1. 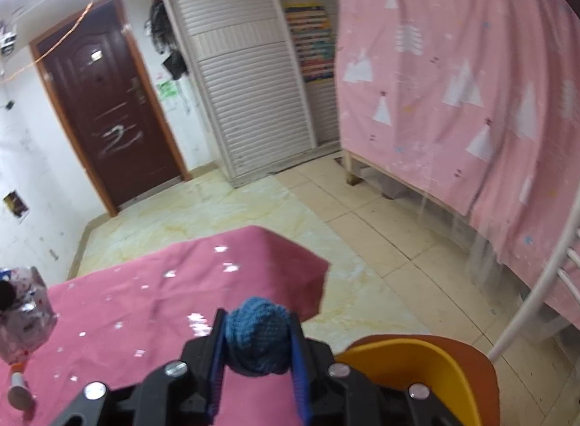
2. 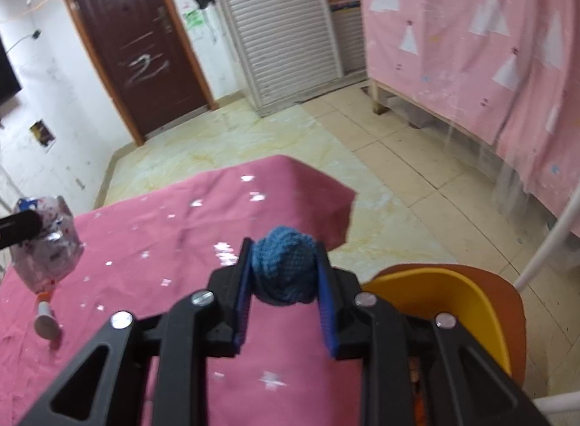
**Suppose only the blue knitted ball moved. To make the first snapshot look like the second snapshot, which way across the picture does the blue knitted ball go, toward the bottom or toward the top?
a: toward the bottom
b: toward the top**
b

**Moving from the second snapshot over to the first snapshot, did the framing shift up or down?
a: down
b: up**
b

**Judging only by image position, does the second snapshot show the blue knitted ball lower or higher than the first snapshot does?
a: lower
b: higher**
b

